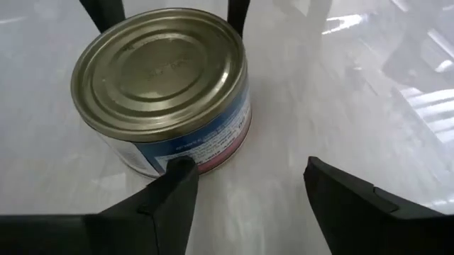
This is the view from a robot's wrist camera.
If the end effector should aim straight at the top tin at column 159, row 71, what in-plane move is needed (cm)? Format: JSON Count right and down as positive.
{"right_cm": -3.8, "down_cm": -4.6}
